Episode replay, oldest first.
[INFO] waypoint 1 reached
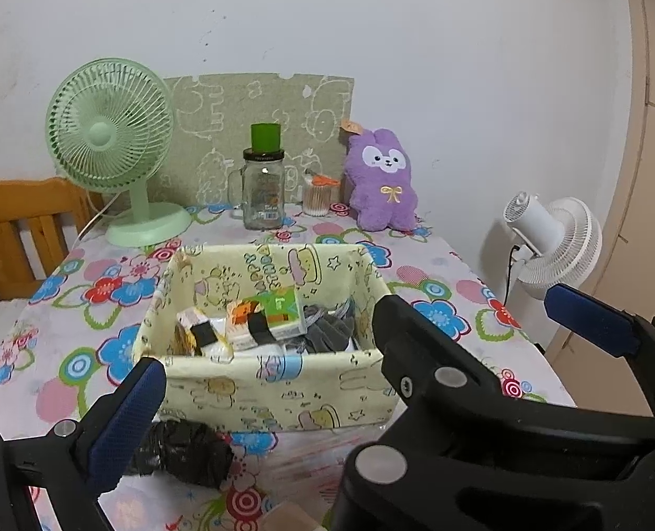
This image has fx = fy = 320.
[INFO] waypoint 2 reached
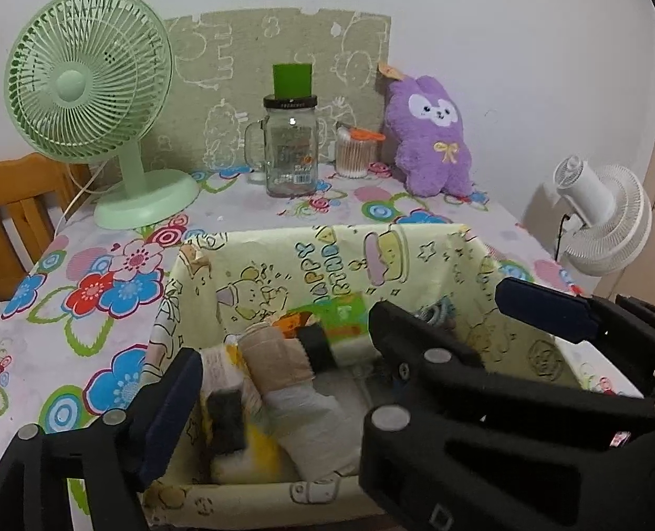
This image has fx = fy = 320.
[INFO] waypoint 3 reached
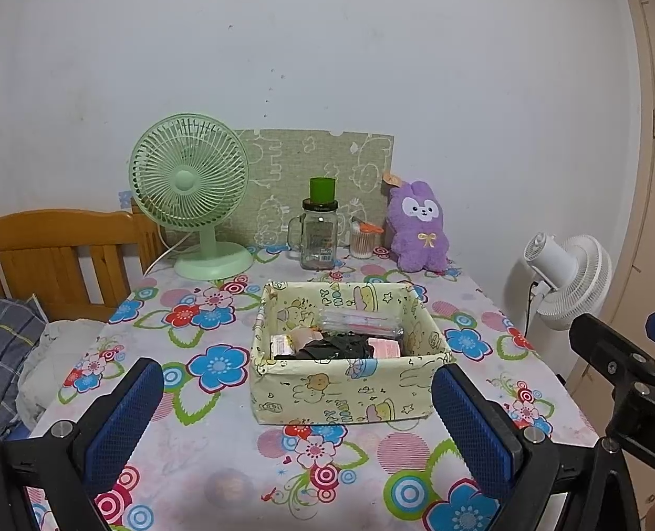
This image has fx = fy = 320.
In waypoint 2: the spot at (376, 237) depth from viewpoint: 21 cm
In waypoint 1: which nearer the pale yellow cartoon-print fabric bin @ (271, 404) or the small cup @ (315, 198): the pale yellow cartoon-print fabric bin
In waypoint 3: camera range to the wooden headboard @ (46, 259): 68 cm
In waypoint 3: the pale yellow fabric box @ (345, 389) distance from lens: 29 cm
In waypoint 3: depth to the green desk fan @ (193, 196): 50 cm
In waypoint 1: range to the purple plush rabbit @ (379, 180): 58 cm
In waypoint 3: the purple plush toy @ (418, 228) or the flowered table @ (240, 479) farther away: the purple plush toy
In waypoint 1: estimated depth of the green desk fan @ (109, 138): 35 cm
